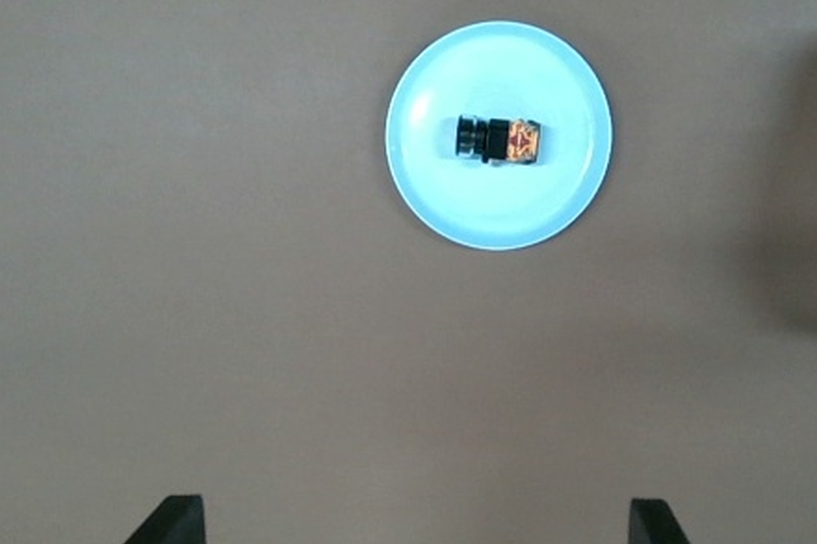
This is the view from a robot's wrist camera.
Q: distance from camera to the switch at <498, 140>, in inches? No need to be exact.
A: ~23 inches
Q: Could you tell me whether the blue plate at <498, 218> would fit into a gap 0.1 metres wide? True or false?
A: false
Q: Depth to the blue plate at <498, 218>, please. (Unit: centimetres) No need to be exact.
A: ~62 centimetres
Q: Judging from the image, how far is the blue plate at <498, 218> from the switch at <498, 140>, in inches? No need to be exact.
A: ~3 inches
